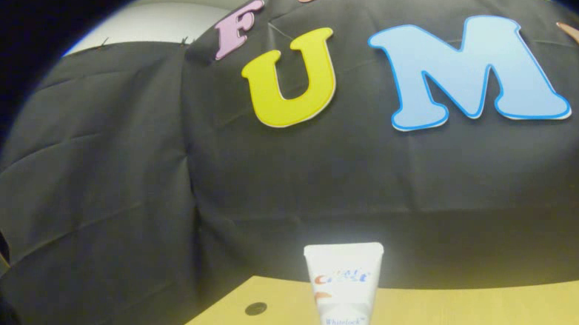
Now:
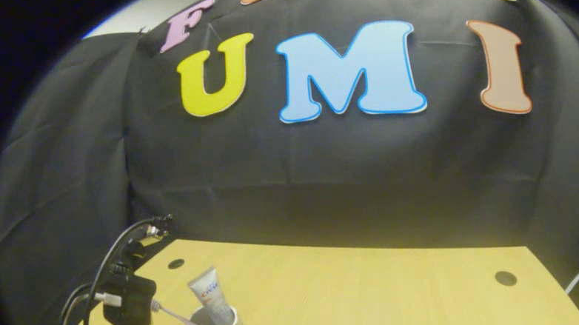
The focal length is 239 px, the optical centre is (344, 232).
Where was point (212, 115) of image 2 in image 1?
[296, 124]
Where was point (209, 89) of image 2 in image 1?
[287, 94]
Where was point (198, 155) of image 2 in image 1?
[282, 174]
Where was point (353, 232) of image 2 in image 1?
[493, 271]
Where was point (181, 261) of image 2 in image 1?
[262, 305]
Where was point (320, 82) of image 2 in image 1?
[440, 80]
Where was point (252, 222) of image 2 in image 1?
hidden
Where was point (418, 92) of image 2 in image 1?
[558, 95]
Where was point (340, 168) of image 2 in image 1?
[482, 188]
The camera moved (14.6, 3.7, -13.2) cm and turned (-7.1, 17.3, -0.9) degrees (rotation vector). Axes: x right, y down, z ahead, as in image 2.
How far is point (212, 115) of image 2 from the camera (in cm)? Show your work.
Match in image 1: (296, 124)
Lens distortion: too large to triangulate
Depth by eye ≈ 56.9 cm
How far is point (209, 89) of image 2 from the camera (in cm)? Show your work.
Match in image 1: (287, 94)
Lens distortion: too large to triangulate
Depth by eye ≈ 53.3 cm
